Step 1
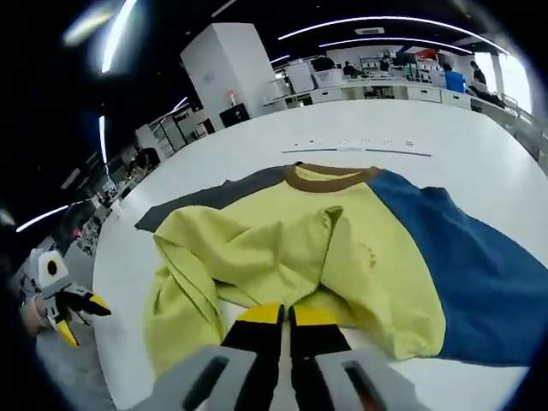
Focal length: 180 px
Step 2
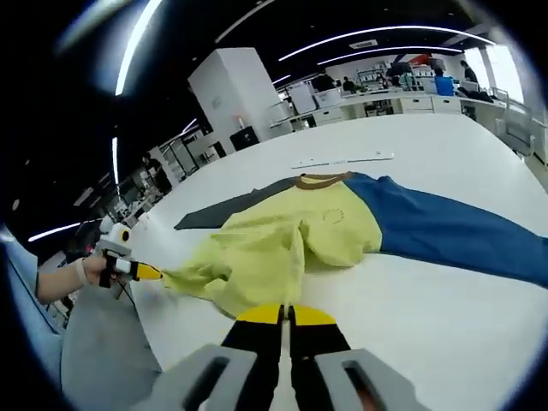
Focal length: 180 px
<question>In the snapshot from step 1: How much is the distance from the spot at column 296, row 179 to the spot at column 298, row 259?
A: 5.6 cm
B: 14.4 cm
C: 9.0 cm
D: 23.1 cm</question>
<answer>B</answer>
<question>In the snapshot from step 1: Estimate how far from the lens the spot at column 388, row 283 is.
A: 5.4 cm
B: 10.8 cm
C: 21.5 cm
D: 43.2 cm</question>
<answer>B</answer>
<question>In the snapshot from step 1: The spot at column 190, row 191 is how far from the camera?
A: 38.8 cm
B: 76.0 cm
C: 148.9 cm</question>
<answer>A</answer>
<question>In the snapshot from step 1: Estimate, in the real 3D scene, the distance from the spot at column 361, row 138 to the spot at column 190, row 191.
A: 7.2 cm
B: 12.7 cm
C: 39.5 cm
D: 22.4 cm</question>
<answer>C</answer>
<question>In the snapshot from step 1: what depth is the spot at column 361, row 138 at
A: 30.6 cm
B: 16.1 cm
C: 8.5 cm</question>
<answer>A</answer>
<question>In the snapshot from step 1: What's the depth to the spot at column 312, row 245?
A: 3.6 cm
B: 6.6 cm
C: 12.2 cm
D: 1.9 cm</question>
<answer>C</answer>
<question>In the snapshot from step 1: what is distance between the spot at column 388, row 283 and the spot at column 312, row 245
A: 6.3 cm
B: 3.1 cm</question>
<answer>A</answer>
